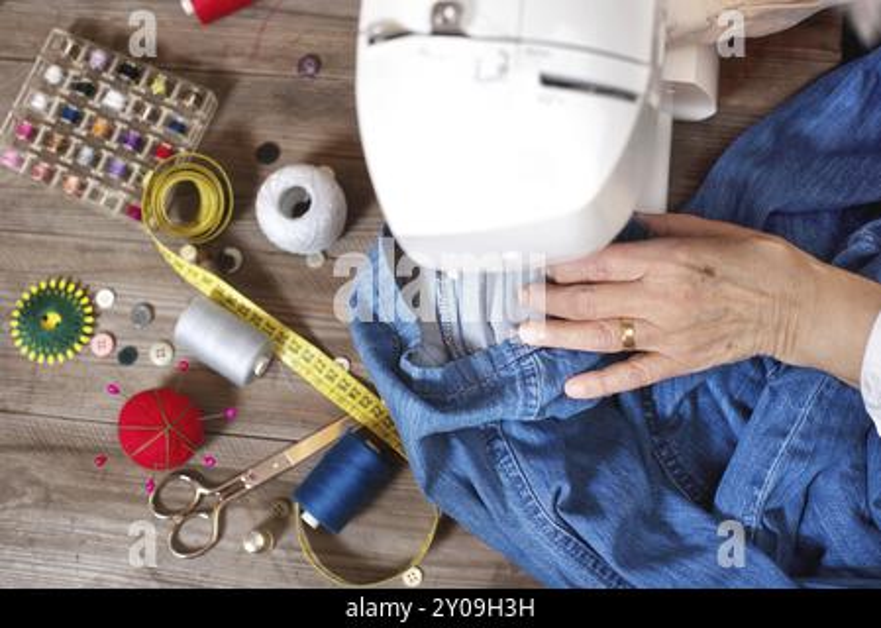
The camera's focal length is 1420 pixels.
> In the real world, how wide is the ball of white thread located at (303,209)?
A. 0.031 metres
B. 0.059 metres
B.
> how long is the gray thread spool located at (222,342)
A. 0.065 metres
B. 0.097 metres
A.
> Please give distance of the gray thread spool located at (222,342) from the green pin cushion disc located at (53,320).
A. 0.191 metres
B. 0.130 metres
B.
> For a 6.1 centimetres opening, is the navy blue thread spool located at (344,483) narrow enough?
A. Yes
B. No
A.
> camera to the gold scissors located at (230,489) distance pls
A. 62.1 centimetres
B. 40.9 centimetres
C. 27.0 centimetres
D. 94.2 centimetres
D.
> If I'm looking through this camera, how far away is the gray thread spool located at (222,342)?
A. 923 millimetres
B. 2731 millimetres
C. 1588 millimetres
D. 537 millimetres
A.
